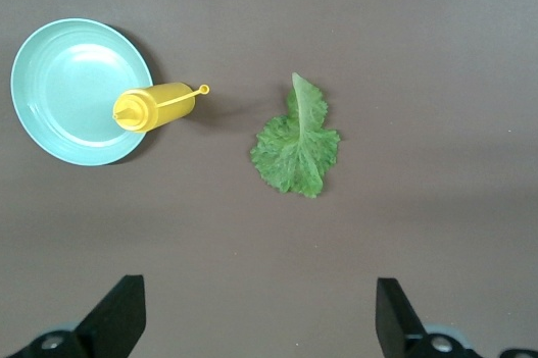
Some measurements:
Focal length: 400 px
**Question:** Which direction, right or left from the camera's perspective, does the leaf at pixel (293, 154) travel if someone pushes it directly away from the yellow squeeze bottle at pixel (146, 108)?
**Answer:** Right.

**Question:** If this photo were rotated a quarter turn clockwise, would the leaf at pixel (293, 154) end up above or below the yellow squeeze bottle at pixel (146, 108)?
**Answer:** Below.

